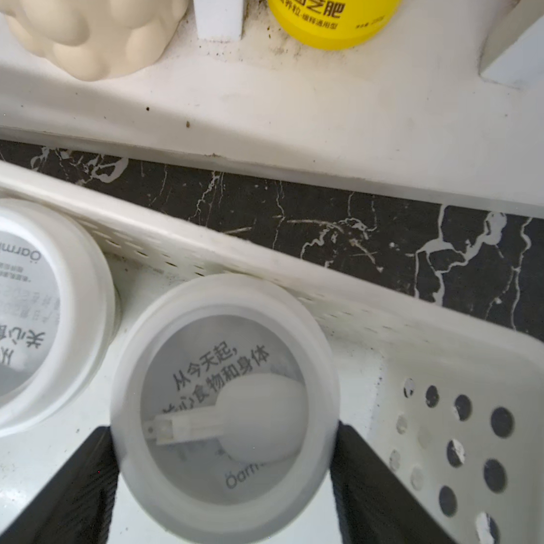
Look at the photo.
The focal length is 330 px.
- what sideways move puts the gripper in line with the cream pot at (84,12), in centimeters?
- left by 6.0 centimeters
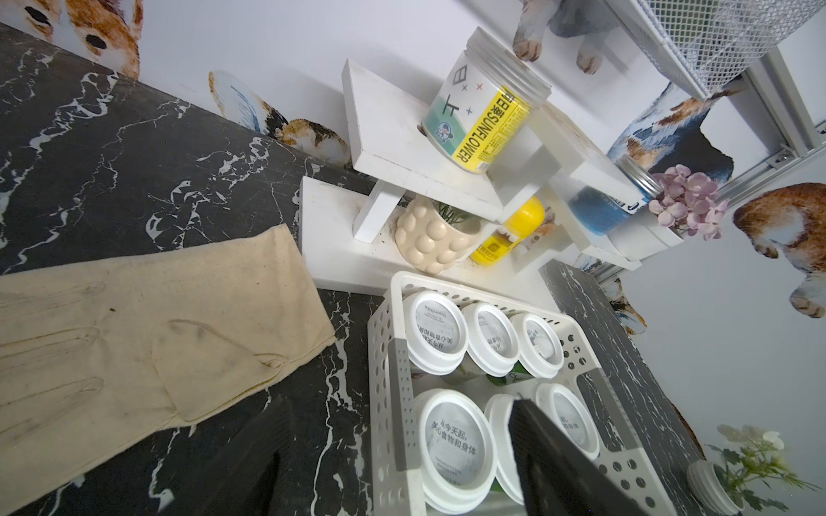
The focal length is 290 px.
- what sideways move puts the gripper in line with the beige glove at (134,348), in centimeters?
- left by 17.9 centimeters
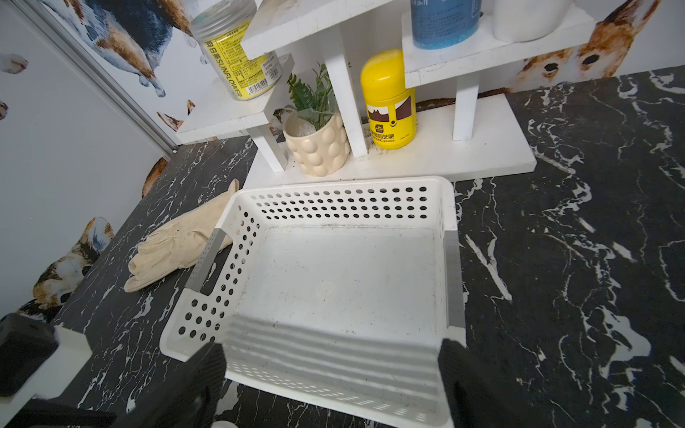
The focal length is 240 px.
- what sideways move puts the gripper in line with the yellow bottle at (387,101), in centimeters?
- right by 7.4 centimeters
